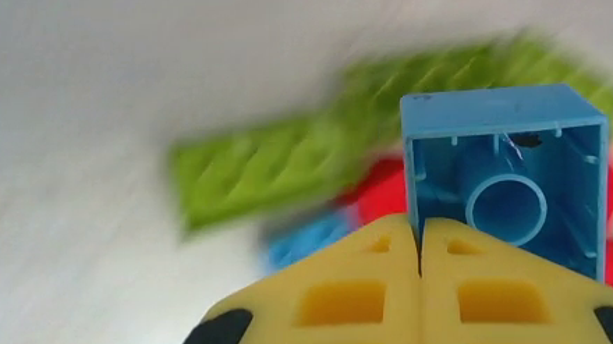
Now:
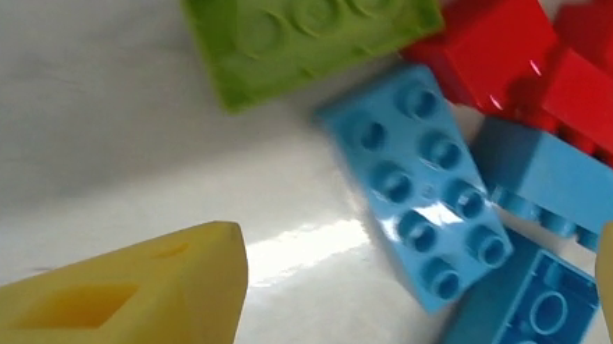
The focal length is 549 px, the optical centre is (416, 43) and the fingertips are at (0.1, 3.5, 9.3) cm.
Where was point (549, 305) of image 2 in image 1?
out of view
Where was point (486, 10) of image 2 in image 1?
[391, 174]
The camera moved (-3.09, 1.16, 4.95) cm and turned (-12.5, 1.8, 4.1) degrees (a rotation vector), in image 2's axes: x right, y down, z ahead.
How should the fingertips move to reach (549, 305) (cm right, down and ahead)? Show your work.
Match in image 1: out of view, so can't triangulate
Depth ~ 16.7 cm
Right of the camera = (x - centre x) * depth / focal length = (549 - 416) * 16.7 / 549 = 4.0 cm
Down from the camera = (y - centre y) * depth / focal length = (305 - 43) * 16.7 / 549 = 8.0 cm
Offset = (right, down, depth) - fingertips = (4.0, 8.0, 16.7) - (0.1, 3.5, 9.3) = (3.9, 4.5, 7.4) cm
Between the fingers? no
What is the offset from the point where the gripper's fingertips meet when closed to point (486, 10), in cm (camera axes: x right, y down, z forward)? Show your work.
Match in image 1: (391, 174)
Lens distortion: small
With the camera's turn undone = (391, 174) rotated by (12.5, -1.8, -4.1) degrees = (380, 54)
Shift in x = 380 - 486 = -106 px
Pixels from centre = 380 - 416 = -36 px
Depth = (focal length * move right - pixels from centre * move ahead) / shift = (549 * (-3.09) - (-36) * 4.95) / (-106) = (-1696.41 - (-178.2)) / (-106) = -1518.21 / (-106) = 14.3 cm
Right of the camera = (x - centre x) * depth / focal length = (486 - 416) * 14.3 / 549 = 1.8 cm
Down from the camera = (y - centre y) * depth / focal length = (10 - 43) * 14.3 / 549 = -0.9 cm
Offset = (right, down, depth) - fingertips = (1.8, -0.9, 14.3) - (0.1, 3.5, 9.3) = (1.7, -4.4, 5.0) cm
Between the fingers? no
